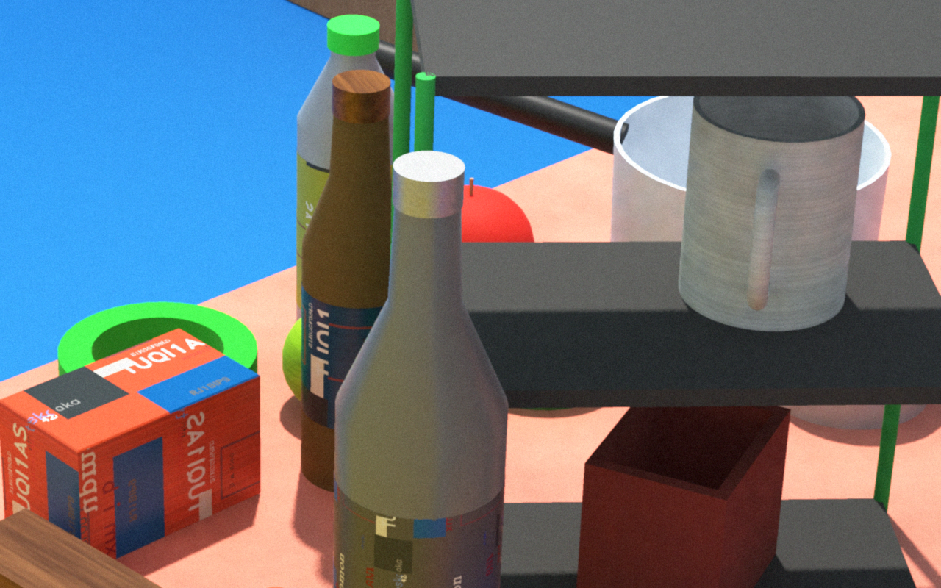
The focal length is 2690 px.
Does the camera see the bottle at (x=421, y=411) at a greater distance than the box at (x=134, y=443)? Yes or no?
No
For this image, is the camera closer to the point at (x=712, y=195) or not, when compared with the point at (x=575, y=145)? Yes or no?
Yes
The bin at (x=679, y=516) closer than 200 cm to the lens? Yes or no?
Yes
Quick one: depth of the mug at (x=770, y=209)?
123 cm
